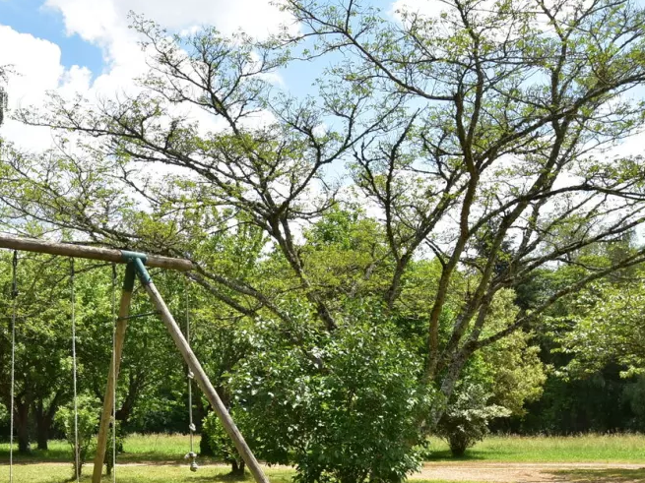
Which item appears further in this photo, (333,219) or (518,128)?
(333,219)

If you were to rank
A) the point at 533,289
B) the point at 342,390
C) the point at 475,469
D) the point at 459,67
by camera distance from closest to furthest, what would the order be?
the point at 342,390 → the point at 459,67 → the point at 475,469 → the point at 533,289

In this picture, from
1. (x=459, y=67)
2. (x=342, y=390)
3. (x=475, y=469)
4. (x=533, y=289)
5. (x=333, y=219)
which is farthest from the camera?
(x=533, y=289)

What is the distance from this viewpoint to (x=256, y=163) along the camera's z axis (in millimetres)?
14703

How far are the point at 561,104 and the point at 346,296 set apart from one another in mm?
4716

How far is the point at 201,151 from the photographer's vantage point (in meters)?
14.7

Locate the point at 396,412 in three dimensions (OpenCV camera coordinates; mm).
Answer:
(903, 2217, 11323)

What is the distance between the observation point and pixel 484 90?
13.9 m

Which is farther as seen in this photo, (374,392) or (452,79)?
(452,79)

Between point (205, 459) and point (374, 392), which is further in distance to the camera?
point (205, 459)

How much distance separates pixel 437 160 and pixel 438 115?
896 mm

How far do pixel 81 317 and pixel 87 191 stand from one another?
41.2 feet

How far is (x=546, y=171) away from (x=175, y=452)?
69.8 feet

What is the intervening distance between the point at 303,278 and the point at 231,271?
259cm

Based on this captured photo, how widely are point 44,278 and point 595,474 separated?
13.8m

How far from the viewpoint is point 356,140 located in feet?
49.1

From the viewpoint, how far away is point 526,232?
1529 centimetres

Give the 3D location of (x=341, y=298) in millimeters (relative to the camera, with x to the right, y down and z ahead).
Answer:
(278, 1031, 15616)

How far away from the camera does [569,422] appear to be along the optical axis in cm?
4926

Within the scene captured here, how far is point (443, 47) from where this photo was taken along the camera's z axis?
13275 millimetres

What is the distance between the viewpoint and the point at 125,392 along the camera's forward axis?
26455 millimetres

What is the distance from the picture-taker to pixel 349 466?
36.8 feet

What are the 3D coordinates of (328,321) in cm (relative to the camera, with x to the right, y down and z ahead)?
(5, 146, 1576)
